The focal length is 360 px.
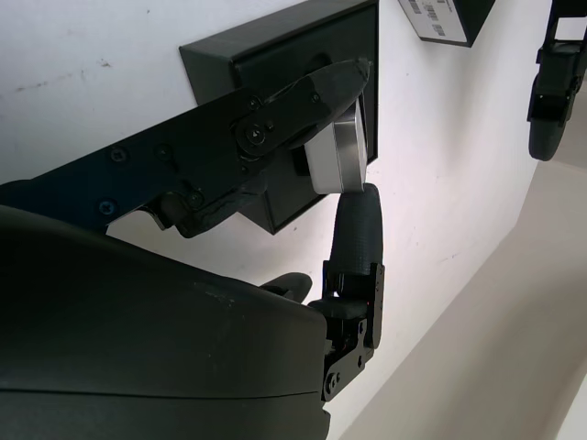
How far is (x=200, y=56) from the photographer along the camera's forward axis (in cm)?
13.6

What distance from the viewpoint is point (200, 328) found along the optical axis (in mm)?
64

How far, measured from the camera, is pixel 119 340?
5.4 cm

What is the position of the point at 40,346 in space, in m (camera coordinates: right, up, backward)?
(-0.034, -0.016, -0.047)

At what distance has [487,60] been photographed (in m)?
0.363

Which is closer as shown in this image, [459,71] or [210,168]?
[210,168]

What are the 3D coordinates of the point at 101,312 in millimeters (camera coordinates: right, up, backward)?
(-29, -13, -53)

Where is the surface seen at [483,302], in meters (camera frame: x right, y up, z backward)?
(0.489, -0.220, -0.961)

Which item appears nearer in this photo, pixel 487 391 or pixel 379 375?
pixel 379 375

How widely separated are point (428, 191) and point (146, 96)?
1.070ft

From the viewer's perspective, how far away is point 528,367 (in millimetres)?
884

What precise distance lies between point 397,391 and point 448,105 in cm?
61.4

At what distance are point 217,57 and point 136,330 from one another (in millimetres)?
104

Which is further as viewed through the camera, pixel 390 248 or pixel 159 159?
pixel 390 248

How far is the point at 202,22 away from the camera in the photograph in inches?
5.86

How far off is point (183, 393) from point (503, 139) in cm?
56.6

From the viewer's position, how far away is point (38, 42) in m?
0.115

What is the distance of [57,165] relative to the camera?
13.5 centimetres

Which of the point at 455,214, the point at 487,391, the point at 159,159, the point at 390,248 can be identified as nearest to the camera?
the point at 159,159

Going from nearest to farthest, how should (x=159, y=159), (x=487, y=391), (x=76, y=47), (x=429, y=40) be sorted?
(x=159, y=159), (x=76, y=47), (x=429, y=40), (x=487, y=391)

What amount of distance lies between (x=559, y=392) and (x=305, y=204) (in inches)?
37.25

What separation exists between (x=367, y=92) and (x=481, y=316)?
944 millimetres

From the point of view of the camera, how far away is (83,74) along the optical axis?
0.127 metres
